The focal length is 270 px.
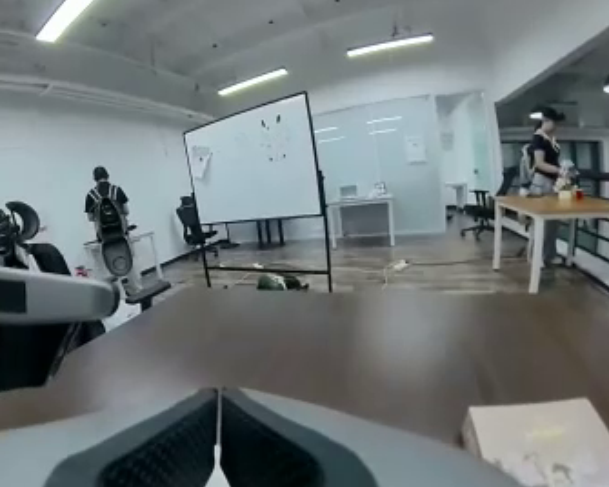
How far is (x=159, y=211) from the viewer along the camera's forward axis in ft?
13.501

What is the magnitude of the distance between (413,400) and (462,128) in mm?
5431

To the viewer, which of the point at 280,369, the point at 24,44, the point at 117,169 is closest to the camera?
the point at 280,369

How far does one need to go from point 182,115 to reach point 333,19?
2.964 m

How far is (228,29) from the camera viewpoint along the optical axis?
3.516 meters

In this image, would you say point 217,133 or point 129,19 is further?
point 129,19

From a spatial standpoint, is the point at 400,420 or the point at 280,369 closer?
the point at 400,420

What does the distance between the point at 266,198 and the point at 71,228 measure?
260.3 cm

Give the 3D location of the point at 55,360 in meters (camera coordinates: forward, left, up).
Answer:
(0.133, 0.172, -0.086)

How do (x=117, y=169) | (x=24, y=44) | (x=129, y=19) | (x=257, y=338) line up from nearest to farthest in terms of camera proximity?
(x=257, y=338) → (x=24, y=44) → (x=129, y=19) → (x=117, y=169)

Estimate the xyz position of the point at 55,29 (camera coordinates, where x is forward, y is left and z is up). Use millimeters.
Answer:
(1321, 1877, 1857)

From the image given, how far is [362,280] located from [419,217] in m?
2.386

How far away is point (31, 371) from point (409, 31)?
5.560 meters

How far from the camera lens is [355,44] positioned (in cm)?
434.9

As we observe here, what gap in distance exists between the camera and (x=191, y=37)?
3.383 metres

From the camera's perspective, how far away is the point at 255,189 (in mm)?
2130

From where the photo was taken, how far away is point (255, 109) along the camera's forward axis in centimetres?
197.4

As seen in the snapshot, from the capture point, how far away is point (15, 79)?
1540mm

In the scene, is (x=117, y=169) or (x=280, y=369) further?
(x=117, y=169)

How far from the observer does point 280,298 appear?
0.760 m

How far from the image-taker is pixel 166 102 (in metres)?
4.064

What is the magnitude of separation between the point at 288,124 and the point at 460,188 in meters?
4.158

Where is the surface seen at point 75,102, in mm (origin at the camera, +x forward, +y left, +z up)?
(2633, 2941, 2014)
